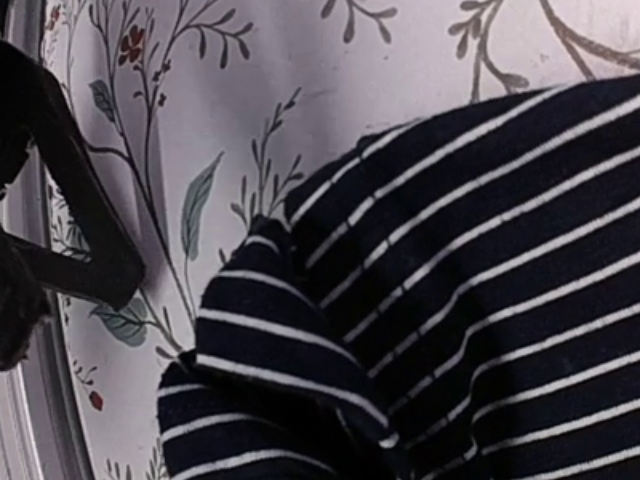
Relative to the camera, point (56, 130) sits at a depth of 0.14 m.
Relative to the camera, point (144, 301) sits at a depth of 0.15 m.
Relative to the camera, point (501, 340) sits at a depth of 0.08 m.
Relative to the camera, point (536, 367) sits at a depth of 0.08 m.
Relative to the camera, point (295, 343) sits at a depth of 0.08 m.
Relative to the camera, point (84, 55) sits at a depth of 0.20 m.
